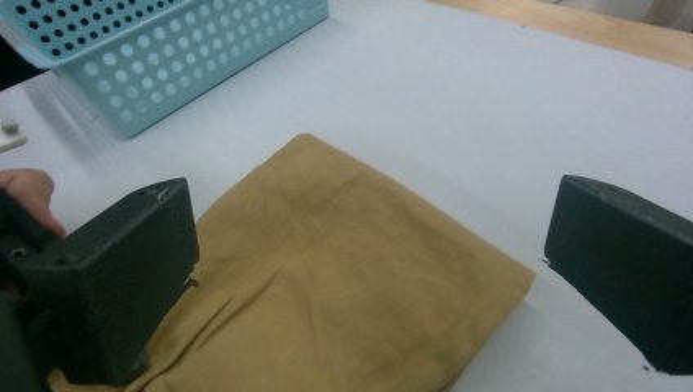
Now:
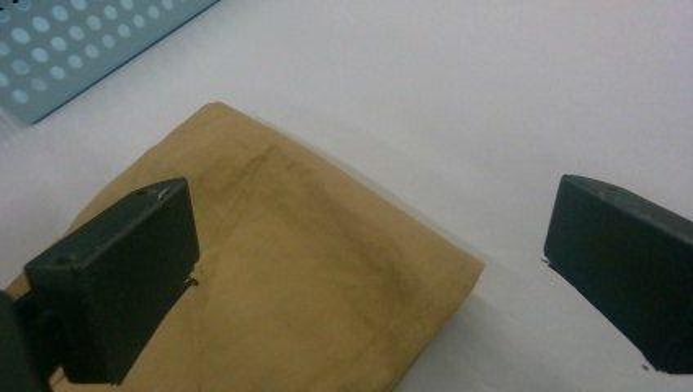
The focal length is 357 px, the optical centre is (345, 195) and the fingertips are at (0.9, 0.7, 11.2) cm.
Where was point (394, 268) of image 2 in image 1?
[469, 271]
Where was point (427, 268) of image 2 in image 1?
[495, 272]
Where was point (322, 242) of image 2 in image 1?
[409, 250]
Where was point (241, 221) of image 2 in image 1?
[334, 230]
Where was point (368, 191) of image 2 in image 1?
[444, 213]
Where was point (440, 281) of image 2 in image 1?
[506, 282]
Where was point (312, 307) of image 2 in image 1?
[405, 299]
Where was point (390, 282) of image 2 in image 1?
[467, 281]
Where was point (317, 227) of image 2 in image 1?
[404, 239]
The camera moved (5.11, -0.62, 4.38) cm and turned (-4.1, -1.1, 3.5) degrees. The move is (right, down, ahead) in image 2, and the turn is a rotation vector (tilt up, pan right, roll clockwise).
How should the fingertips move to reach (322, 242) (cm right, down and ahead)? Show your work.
Same point in image 1: (409, 250)
Lens distortion: small
Corrected for the turn = (409, 250) rotated by (4.1, 1.1, -3.5) degrees = (418, 220)
Parallax in x = 418 - 322 = 96 px
Pixels from centre = 418 - 345 = 73 px
Depth = (focal length · move right - pixels from centre · move ahead) / parallax = (357 · 5.11 - 73 · 4.38) / 96 = (1824.27 - 319.74) / 96 = 1504.53 / 96 = 15.7 cm
Right of the camera = (x - centre x) · depth / focal length = (322 - 345) · 15.7 / 357 = -1.0 cm
Down from the camera = (y - centre y) · depth / focal length = (242 - 195) · 15.7 / 357 = 2.1 cm
From the fingertips = (right, down, depth) - fingertips = (-1.0, 2.1, 15.7) - (0.9, 0.7, 11.2) = (-1.9, 1.4, 4.5) cm
Is that point where the fingertips would close? no
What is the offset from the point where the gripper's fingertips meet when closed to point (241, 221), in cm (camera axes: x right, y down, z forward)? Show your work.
Same point in image 1: (334, 230)
Lens distortion: small
Corrected for the turn = (334, 230) rotated by (4.1, 1.1, -3.5) degrees = (342, 205)
Parallax in x = 342 - 241 = 101 px
Pixels from centre = 342 - 345 = -3 px
Depth = (focal length · move right - pixels from centre · move ahead) / parallax = (357 · 5.11 - (-3) · 4.38) / 101 = (1824.27 - (-13.14)) / 101 = 1837.41 / 101 = 18.2 cm
Right of the camera = (x - centre x) · depth / focal length = (241 - 345) · 18.2 / 357 = -5.3 cm
Down from the camera = (y - centre y) · depth / focal length = (221 - 195) · 18.2 / 357 = 1.3 cm
From the fingertips = (right, down, depth) - fingertips = (-5.3, 1.3, 18.2) - (0.9, 0.7, 11.2) = (-6.2, 0.6, 7.0) cm
Is that point where the fingertips would close? no
